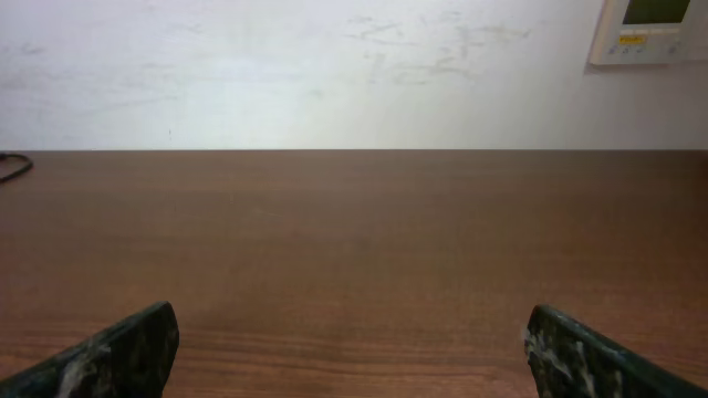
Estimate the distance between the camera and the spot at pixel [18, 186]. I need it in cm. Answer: 54.2
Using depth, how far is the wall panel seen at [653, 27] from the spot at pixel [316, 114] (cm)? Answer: 50.9
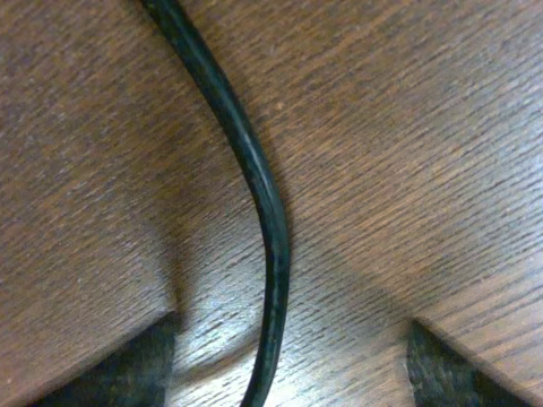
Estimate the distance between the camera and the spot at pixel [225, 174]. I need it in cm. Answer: 8.9
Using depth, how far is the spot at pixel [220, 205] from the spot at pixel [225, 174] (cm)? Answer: 0.8
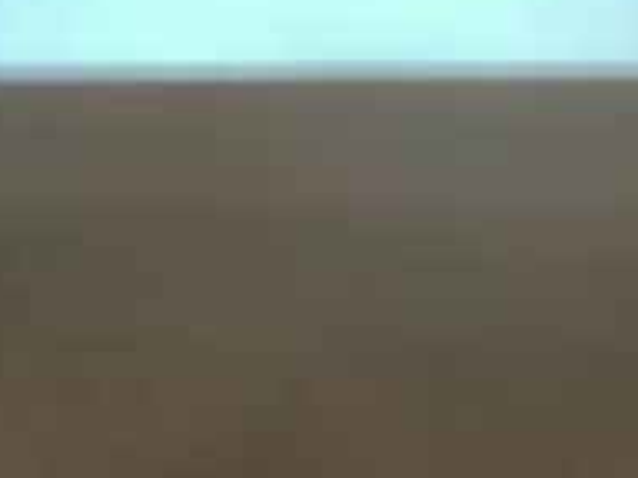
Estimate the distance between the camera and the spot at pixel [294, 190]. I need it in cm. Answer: 58.6
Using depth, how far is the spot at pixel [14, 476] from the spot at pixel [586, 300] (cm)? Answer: 24.6
